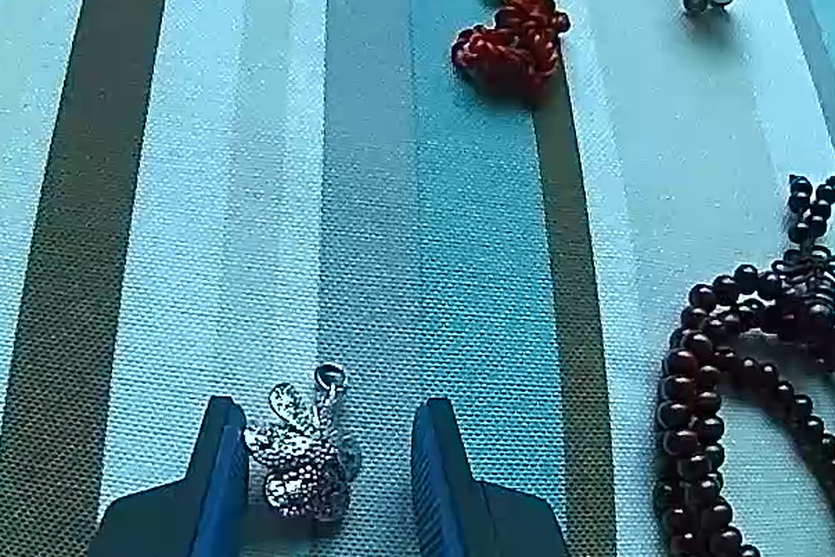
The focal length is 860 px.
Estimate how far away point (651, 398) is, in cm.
13.9
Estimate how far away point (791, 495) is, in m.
0.13
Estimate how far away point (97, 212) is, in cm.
14.4
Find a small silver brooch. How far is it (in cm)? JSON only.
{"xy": [303, 456], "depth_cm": 12.3}
